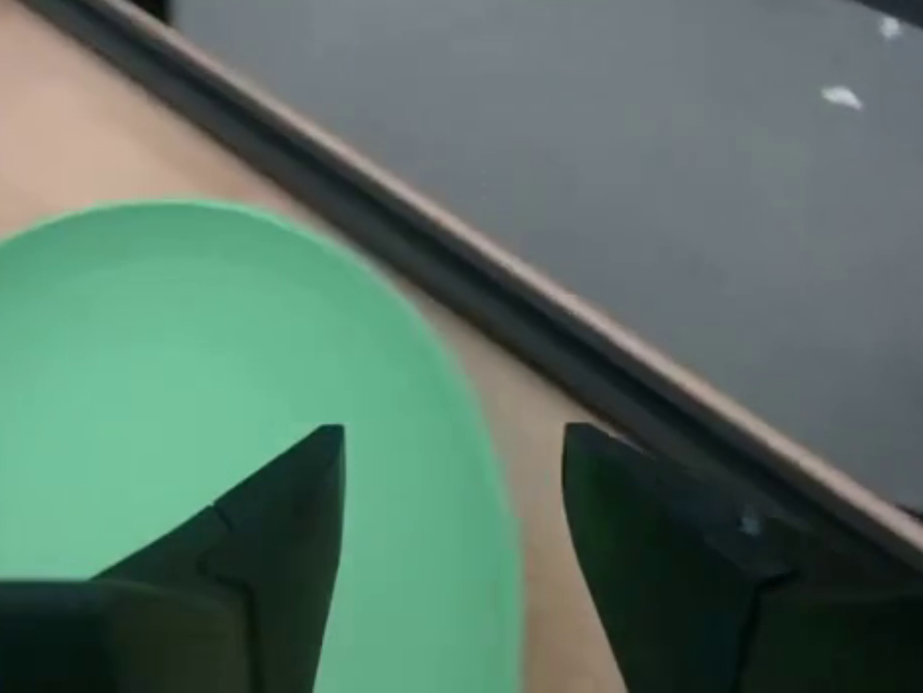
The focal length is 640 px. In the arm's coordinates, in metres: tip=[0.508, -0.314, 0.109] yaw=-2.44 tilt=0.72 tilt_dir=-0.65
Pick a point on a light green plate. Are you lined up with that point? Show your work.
Light green plate: at (96, 375)
Spot straight below the gripper: (476, 494)
Error right in the picture ≈ -0.142 m
Error up in the picture ≈ 0.048 m
Picture right, in the arm's axes = (cos(yaw), sin(yaw)) = (cos(-2.44), sin(-2.44)) = (-0.764, -0.645)
Picture up, in the arm's axes = (-sin(yaw), cos(yaw)) = (0.645, -0.764)
Move = error right × picture right + error up × picture up = -0.142 × (-0.764, -0.645) + 0.048 × (0.645, -0.764) = (0.139, 0.055) m
Target = tip + move = (0.508, -0.314) + (0.139, 0.055) = (0.647, -0.259) m
Length of the move = √(0.139² + 0.055²) = 0.149 m
Lined up (within 0.02 m)? 0.149 ≥ 0.02, so no
